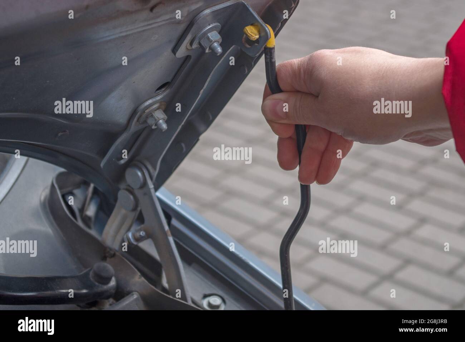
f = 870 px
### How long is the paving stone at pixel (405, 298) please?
0.18 m.

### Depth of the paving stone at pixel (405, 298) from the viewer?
1.95 m.

